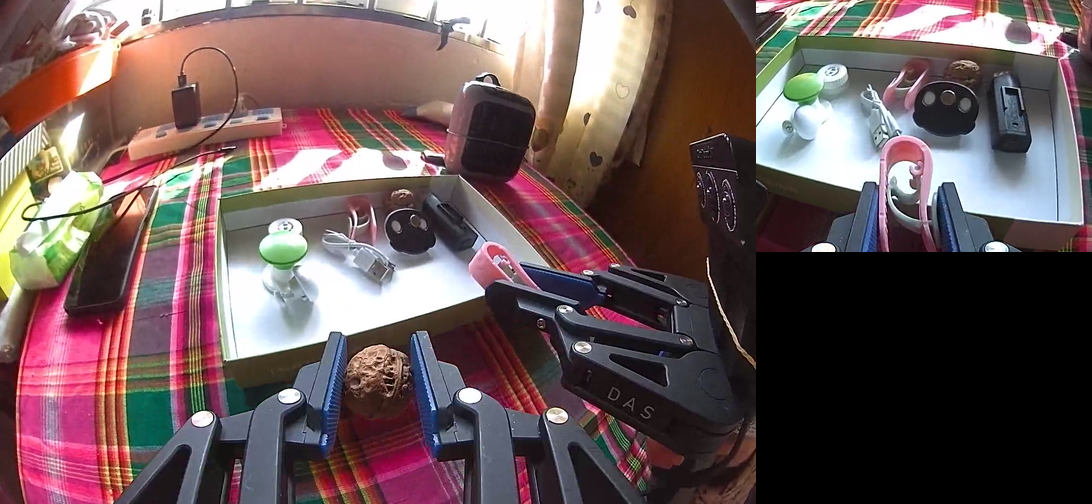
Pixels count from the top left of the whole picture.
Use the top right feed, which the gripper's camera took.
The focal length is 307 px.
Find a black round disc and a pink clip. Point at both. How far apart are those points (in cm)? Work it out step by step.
Black round disc: pixel (946, 107), depth ≈ 21.7 cm
Pink clip: pixel (906, 179), depth ≈ 12.3 cm
Gap across the image ≈ 4.3 cm
Depth gap = 21.7 − 12.3 = 9.4 cm
Distance = √(gap across the image² + depth gap²) = √(4.3² + 9.4²) = 10.3 cm
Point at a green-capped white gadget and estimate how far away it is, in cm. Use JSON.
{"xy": [804, 105], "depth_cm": 21.9}
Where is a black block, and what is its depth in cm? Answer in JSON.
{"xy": [1009, 112], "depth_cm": 20.3}
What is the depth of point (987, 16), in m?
0.348
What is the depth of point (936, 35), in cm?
32.1
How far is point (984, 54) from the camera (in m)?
0.240
